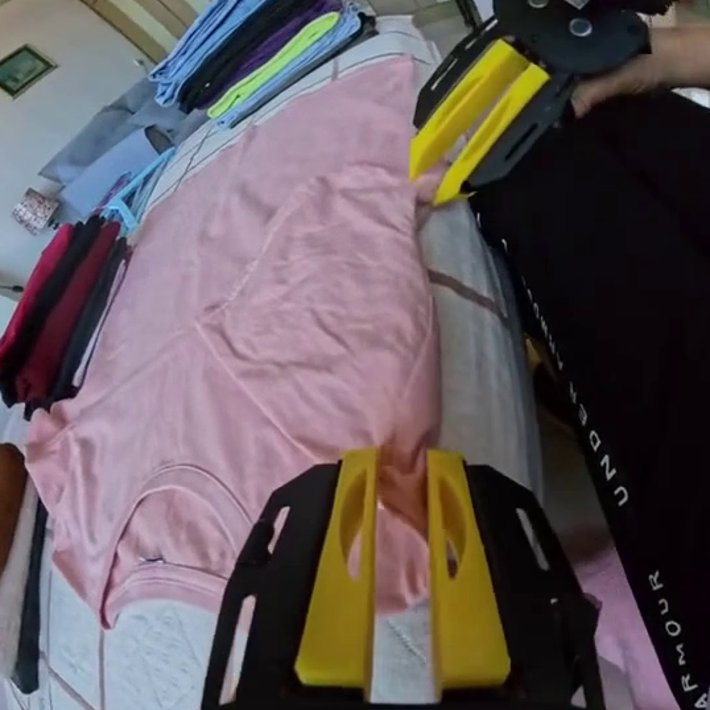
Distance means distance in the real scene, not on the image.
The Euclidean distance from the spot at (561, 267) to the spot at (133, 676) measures 23.5 in.
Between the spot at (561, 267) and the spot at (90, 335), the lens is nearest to the spot at (561, 267).
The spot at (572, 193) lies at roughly 12.8 in from the camera.
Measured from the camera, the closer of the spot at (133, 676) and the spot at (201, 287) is the spot at (133, 676).
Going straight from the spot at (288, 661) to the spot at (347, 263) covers 12.5 in.
